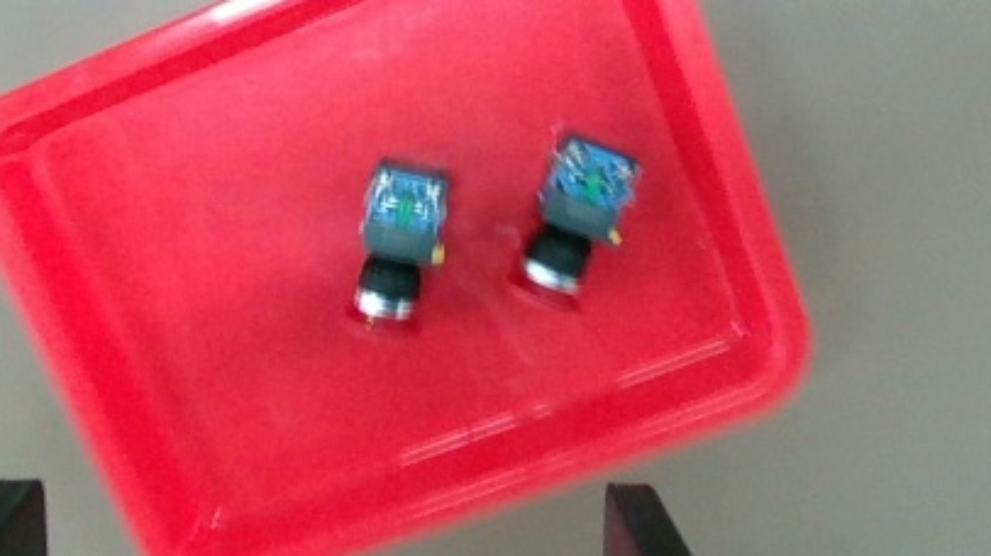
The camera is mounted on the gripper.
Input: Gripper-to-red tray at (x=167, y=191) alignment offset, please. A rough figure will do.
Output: left by 10 cm; up by 1 cm
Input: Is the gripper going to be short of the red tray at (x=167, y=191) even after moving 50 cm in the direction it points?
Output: no
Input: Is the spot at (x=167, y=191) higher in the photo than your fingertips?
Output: yes
